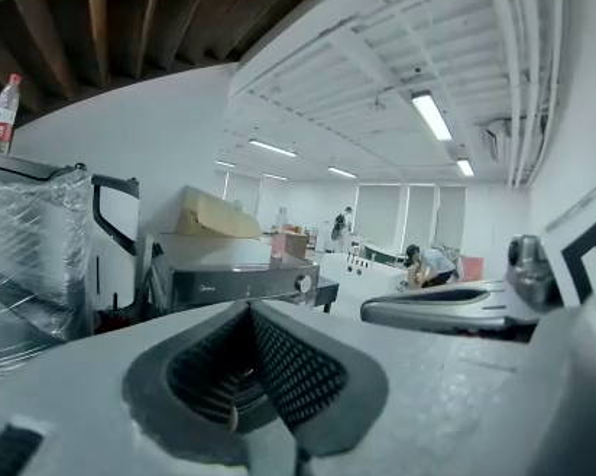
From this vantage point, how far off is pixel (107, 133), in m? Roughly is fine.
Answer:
1.15 m.
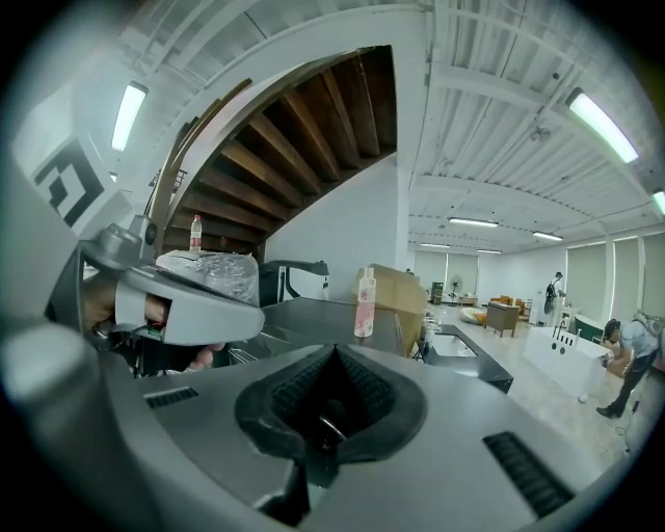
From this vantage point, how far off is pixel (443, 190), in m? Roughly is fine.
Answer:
2.16 m.
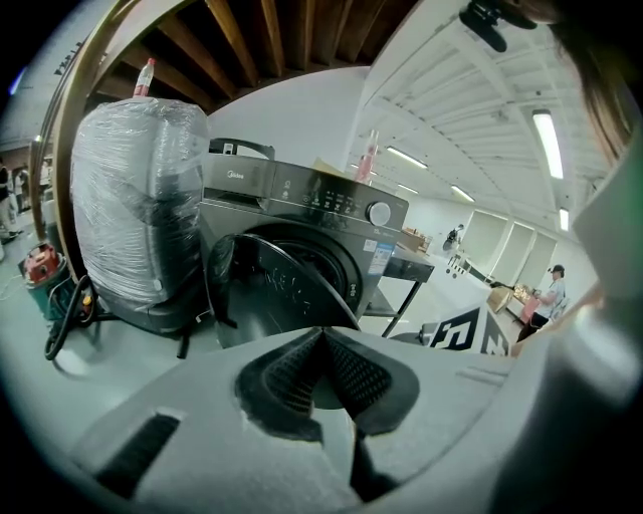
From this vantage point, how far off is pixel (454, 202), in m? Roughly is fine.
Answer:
4.41 m.
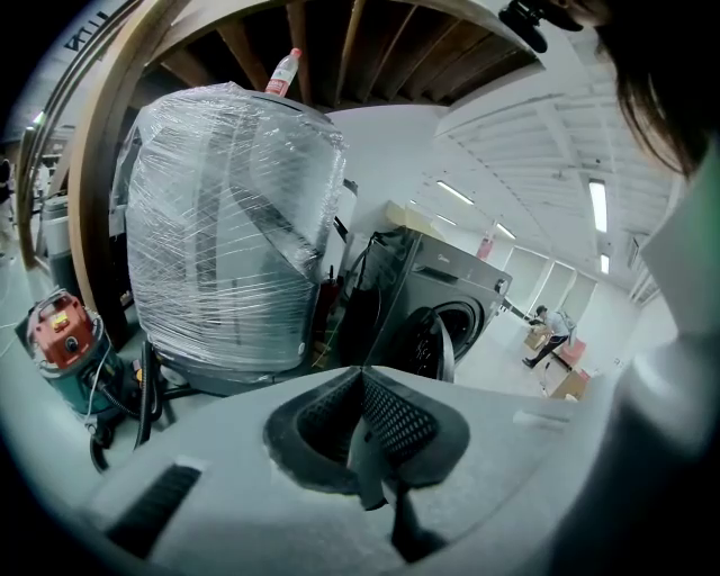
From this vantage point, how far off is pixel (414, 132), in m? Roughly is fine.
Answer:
1.44 m.
